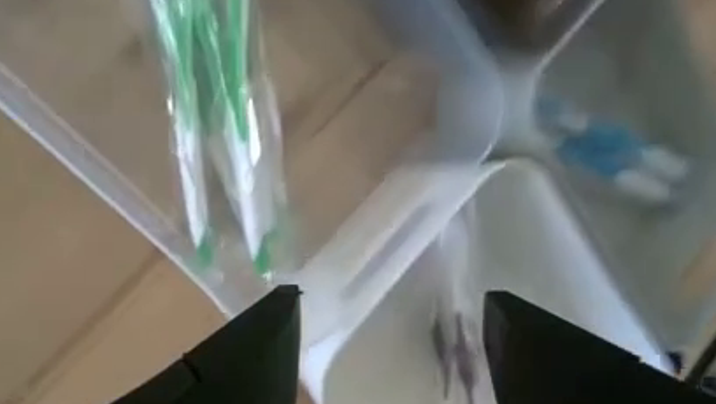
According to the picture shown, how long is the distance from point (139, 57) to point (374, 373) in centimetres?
20.0

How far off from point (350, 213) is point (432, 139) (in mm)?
62

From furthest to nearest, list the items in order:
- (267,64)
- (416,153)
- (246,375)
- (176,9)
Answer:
(416,153) > (267,64) > (176,9) > (246,375)

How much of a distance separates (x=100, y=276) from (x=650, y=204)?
338 mm

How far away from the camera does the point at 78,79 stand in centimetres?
22.9

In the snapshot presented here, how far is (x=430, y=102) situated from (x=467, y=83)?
0.262 feet

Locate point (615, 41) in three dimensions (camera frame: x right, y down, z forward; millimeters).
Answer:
(156, -98, 350)

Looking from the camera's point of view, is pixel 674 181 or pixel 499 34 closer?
pixel 499 34

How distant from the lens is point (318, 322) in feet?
0.722

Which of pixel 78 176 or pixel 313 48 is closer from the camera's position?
pixel 78 176

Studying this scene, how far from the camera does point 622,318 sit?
0.300 meters

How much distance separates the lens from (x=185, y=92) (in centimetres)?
24.2

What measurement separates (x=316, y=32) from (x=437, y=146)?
9.1 cm

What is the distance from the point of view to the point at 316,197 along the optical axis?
28.6cm

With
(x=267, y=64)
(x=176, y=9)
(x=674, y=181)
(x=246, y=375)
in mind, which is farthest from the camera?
(x=674, y=181)

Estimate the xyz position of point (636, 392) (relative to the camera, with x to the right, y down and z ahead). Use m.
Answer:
(0.033, 0.022, 0.067)

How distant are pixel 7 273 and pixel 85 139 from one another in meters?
0.063

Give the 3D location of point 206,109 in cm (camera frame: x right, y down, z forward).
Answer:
(-6.5, -3.9, 24.2)

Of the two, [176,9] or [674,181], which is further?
[674,181]

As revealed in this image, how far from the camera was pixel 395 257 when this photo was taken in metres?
0.229

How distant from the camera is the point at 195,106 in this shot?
0.244 metres

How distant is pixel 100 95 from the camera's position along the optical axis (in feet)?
0.768

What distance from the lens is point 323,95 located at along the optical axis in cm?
28.2
